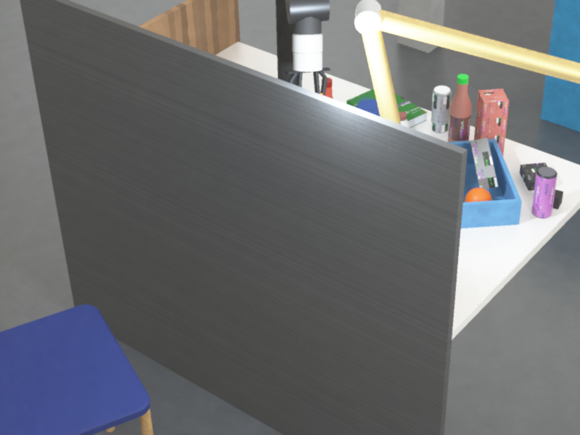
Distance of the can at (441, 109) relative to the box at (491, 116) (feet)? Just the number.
0.6
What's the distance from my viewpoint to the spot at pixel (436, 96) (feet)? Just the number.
10.8
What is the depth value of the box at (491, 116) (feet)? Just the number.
10.4
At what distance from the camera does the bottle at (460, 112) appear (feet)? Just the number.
10.5
